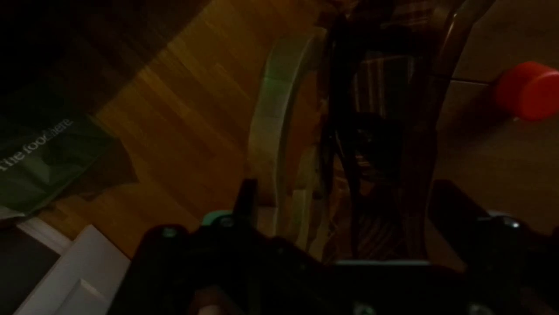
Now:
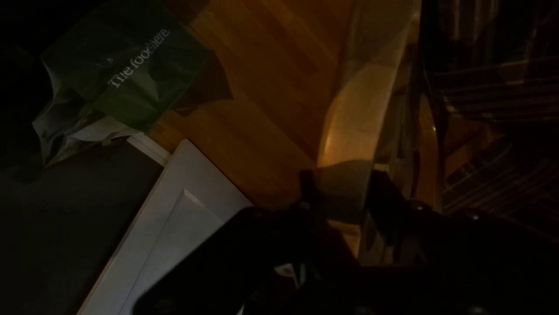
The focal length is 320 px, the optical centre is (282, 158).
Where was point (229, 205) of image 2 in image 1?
hidden
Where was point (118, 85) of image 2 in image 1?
[4, 169]
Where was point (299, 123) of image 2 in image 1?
[204, 203]
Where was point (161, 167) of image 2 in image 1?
[58, 255]
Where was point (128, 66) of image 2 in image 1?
[20, 151]
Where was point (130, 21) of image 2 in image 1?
[30, 112]
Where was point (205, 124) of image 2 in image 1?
[111, 208]
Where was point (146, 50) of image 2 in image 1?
[43, 137]
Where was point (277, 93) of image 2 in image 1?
[181, 176]
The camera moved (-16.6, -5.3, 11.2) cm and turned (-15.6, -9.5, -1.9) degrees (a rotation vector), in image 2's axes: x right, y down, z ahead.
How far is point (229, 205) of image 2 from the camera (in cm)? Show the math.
Same point in image 1: hidden, so can't triangulate
Depth by eye ≈ 151.6 cm
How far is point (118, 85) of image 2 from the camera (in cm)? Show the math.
Same point in image 1: (4, 169)
Lens distortion: small
Without the rotation = (4, 169) rotated by (15.6, 9.5, 1.9) degrees = (81, 76)
Parallax in x = 81 - 118 = -37 px
Pixels from centre = 81 - 282 = -201 px
Depth = (focal length * move right - pixels from centre * move ahead) / parallax = (320 * (-16.6) - (-201) * 11.2) / (-37) = (-5312 - (-2251.2)) / (-37) = -3060.8 / (-37) = 82.7 cm
